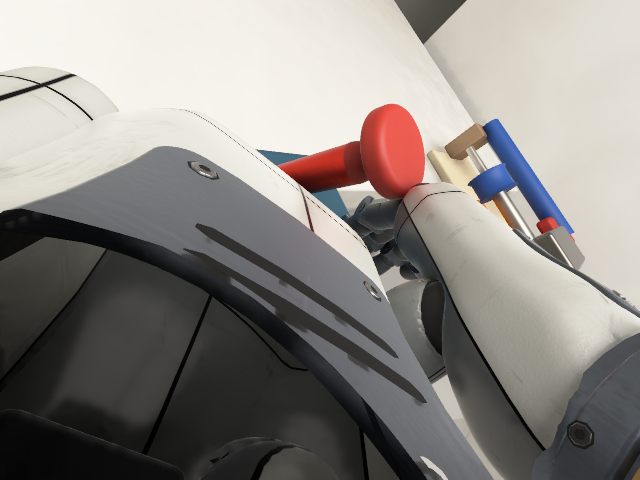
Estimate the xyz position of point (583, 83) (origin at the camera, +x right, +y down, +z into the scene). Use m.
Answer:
(0.736, -0.437, 0.943)

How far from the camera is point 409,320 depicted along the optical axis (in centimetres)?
9.4

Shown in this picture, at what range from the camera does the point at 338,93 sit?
50.9cm

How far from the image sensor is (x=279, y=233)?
3.4cm

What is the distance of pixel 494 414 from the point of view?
0.07 meters

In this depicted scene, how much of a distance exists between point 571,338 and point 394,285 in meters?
1.39

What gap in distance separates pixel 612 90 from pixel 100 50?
1.18 meters

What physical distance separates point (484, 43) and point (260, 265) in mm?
1361

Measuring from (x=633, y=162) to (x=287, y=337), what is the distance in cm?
122.3

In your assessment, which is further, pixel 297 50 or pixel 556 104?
pixel 556 104

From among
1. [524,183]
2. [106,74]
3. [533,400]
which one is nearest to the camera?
[533,400]

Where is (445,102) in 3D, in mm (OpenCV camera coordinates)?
(358, -392, 962)

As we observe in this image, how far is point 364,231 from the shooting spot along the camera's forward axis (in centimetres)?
18.8

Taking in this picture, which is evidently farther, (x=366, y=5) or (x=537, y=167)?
(x=537, y=167)

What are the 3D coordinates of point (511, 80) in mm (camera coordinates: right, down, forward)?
(600, -500, 1058)

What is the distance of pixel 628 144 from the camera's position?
2.938ft

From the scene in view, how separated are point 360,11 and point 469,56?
0.50 metres

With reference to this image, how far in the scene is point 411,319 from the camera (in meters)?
0.09

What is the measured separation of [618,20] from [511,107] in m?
0.30

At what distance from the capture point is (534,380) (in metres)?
0.06

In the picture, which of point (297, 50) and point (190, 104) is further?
point (297, 50)

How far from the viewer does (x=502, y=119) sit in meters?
1.08

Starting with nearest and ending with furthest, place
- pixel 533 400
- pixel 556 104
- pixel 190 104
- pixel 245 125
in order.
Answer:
1. pixel 533 400
2. pixel 190 104
3. pixel 245 125
4. pixel 556 104
